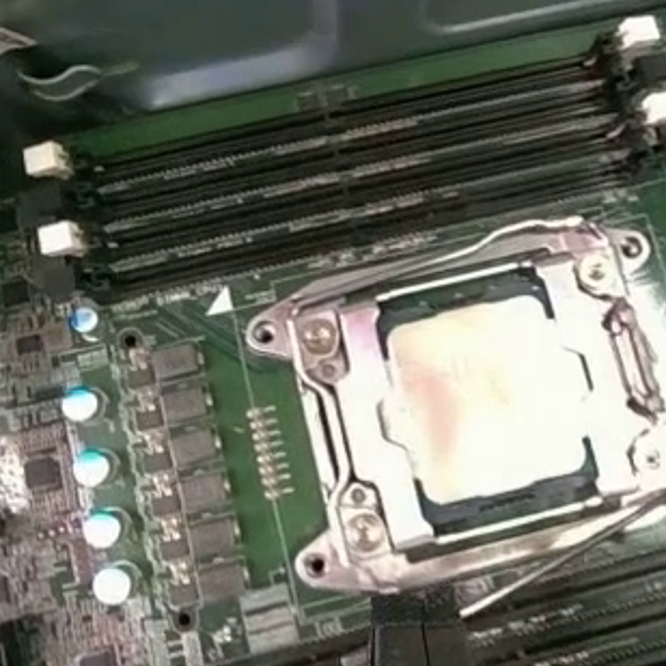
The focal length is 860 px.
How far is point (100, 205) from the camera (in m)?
0.206
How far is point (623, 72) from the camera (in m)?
0.211
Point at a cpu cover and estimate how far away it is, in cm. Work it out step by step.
Location: (330, 419)
Edges: (313, 450), (654, 355)
Size in the image = √((654 - 313)² + (450 - 355)²) = 354 px
Physical size ≈ 8.5 cm
Distance = focal length × physical size / size in the image = 860 × 8.5 / 354 = 20.6 cm
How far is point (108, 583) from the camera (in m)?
0.189
